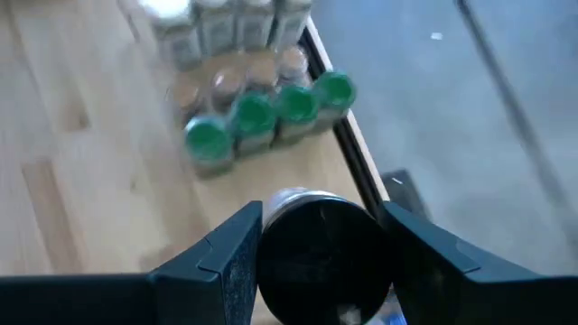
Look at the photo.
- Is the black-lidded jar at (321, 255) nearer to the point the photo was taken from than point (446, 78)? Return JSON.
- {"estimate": true}
